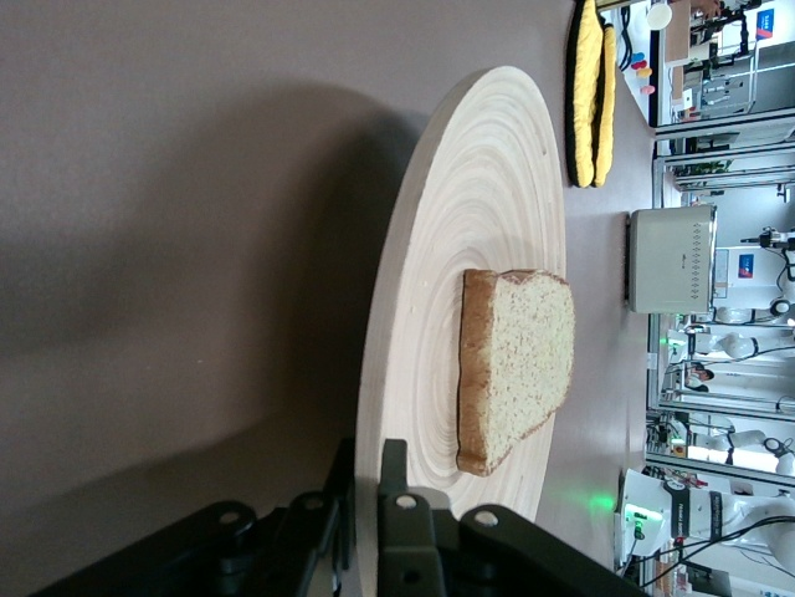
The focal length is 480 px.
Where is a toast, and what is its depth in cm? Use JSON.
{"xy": [522, 361], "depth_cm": 29.0}
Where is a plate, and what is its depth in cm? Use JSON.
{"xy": [483, 187], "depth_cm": 25.3}
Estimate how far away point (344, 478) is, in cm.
13.6
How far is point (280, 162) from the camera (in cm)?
18.5
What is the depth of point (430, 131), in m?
0.172
